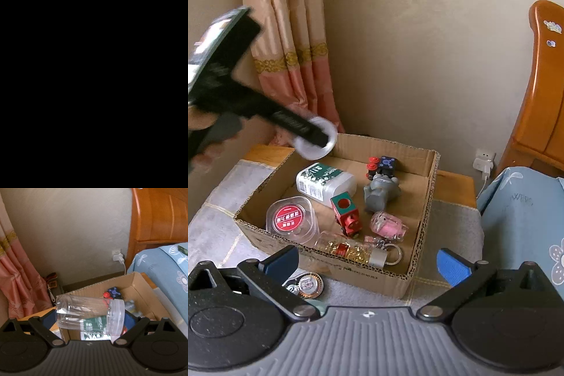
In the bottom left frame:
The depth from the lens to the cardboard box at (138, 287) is 324 millimeters.
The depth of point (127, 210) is 630 millimeters.
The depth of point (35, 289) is 597 millimeters.
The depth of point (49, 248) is 685 millimeters.
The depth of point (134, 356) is 46 millimeters.
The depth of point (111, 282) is 305 millimeters.
